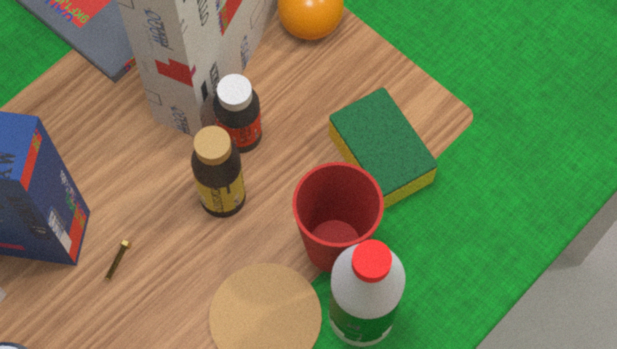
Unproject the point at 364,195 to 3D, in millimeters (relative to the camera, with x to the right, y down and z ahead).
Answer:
(48, 18, 853)

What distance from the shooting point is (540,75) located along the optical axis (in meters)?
0.982

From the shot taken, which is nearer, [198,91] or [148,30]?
[148,30]

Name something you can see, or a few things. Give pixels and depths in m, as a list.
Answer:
- bottle (217, 172): 0.836 m

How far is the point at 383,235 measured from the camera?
0.915 m

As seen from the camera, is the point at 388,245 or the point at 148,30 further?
the point at 388,245

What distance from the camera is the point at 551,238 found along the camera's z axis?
3.000 ft

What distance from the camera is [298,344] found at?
0.870m

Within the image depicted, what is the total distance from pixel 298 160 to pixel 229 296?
14.8cm

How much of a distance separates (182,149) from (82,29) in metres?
0.161

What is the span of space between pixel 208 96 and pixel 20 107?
198 millimetres

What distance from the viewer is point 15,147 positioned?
731 millimetres

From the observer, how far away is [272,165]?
942mm

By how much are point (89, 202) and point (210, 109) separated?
0.142 metres

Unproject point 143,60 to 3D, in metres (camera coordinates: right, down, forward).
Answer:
(-0.140, -0.097, 0.846)

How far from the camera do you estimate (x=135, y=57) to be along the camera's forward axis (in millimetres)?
848

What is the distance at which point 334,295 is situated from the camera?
0.792m
